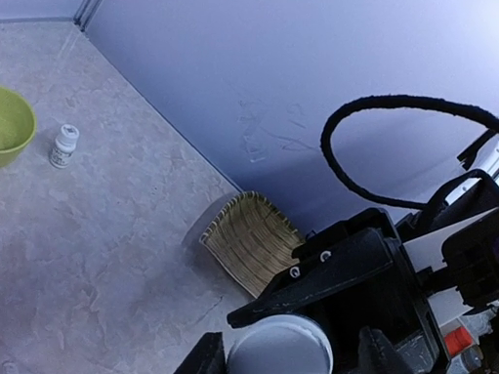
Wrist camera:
Distance and direction, both horizontal and vertical, from the gripper's aim to the bowl @ 6,123, in centimeters? Answer in a sentence.
=> Shift 34.4 cm left and 0.3 cm up.
Can you see if the small white bottle @ 62,150 is left of the fingertips? Write 1 for yes and 0 for no.
=> 1
How much does the wrist need to advance for the fingertips to be even with the small white bottle @ 62,150, in centimeters? Tell me briefly.
=> 27.2 cm.
How far ahead of the fingertips is the bowl @ 6,123, measured along the gripper's pointing direction, in centimeters? Tell me briefly.
=> Close to 25.5 cm.
How far from the camera would you say the round white cap @ 281,360 is, in centimeters? Tell me briefly.
=> Looks like 8.5 cm.
